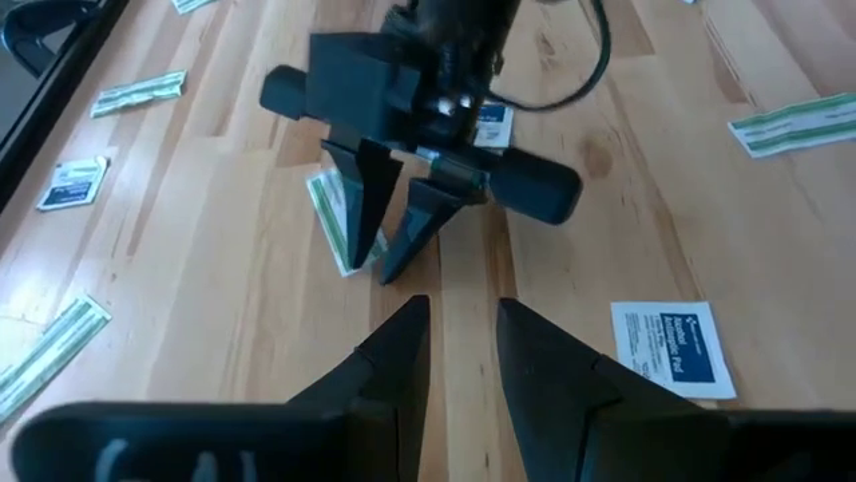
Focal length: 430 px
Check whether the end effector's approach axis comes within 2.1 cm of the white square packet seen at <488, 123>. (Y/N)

N

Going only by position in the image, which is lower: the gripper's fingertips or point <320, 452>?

point <320, 452>

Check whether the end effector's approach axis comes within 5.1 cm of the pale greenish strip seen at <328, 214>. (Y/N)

N

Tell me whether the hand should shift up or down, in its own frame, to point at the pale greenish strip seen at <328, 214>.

down

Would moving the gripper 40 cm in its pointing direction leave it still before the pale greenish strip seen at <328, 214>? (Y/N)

N

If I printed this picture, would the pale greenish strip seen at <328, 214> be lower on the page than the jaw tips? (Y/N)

N

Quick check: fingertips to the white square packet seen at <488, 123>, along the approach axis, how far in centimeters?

24.3

